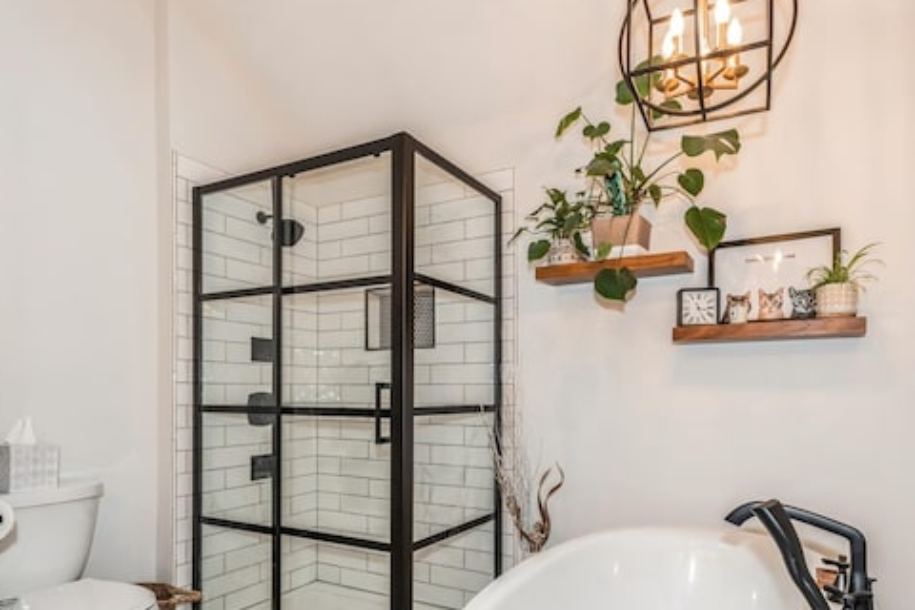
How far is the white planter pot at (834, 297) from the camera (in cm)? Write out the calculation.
Edges: (815, 299), (858, 299)
True size ≈ 14.1 cm
Apparent size = 858 − 815 = 43 px
Focal length ≈ 620 px
Depth = focal length × true size ÷ apparent size = 620 × 14.1 ÷ 43 = 203.3 cm
